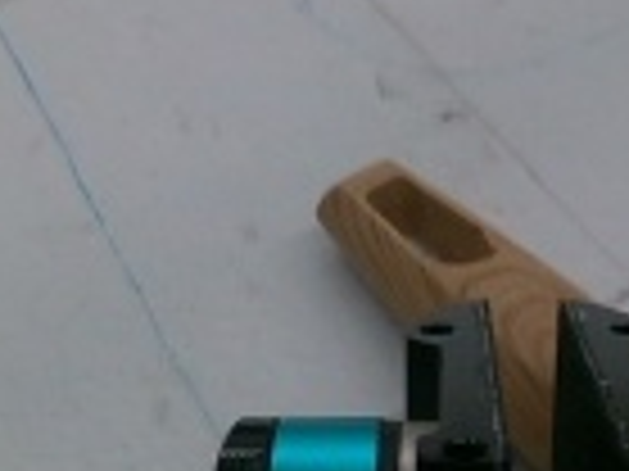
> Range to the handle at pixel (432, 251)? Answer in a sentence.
Its depth is about 13.2 cm.
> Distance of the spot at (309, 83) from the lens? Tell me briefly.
Close to 18.0 cm.
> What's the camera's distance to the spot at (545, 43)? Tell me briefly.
About 17.9 cm from the camera.
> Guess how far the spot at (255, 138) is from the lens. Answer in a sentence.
I'd estimate 17.2 cm.
